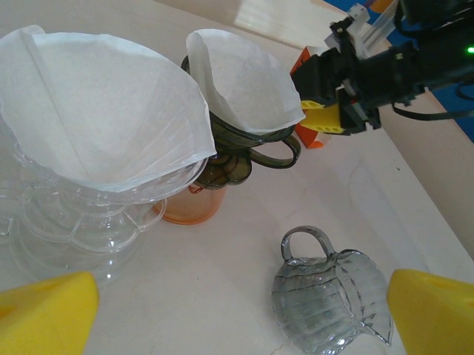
### What's the distance from my viewpoint to the orange cup at <191, 211>?
Approx. 33.8 cm.

### What's the distance from my viewpoint to the white coffee filter at <96, 111>?
Approx. 17.7 cm.

### how much do i slide the jaws over and up or down so they're lined up on the white coffee filter at <96, 111>
Left: 8.8 cm, up: 3.2 cm.

### Figure out whether the orange cup at <191, 211> lies left or right of the hand.
Left.

